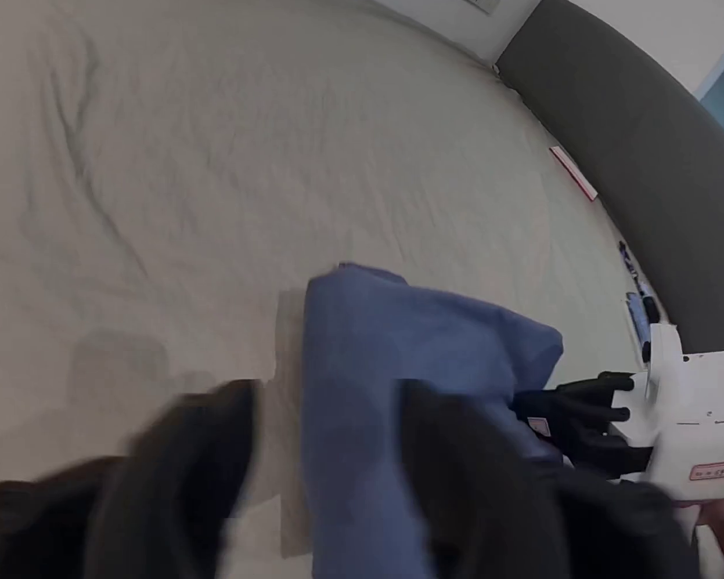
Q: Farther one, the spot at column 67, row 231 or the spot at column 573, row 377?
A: The spot at column 573, row 377
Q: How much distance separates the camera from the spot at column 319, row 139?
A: 302 mm
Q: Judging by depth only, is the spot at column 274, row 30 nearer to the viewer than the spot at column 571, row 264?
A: Yep
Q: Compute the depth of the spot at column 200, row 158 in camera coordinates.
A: 219 mm
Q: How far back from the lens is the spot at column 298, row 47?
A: 400 mm
